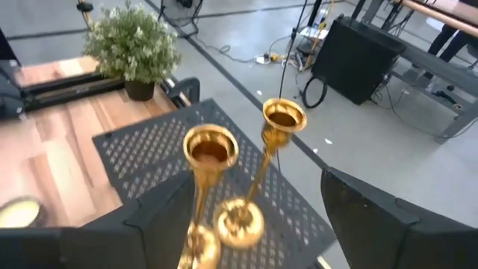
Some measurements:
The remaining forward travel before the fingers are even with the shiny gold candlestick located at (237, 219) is 15 cm.
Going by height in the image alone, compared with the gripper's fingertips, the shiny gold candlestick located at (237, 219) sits lower.
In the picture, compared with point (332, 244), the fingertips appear higher.
